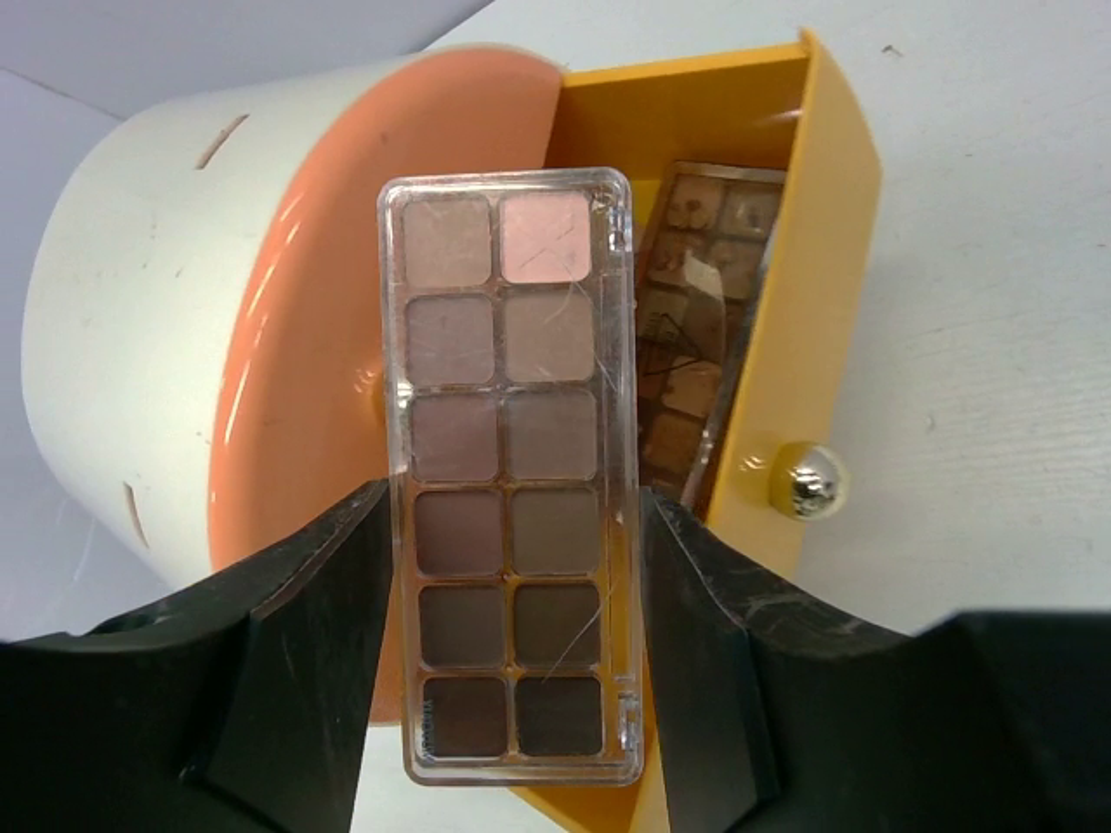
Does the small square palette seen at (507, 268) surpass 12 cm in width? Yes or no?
No
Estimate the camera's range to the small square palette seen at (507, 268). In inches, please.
5.5 in, roughly.
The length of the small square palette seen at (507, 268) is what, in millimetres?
127 mm, roughly.
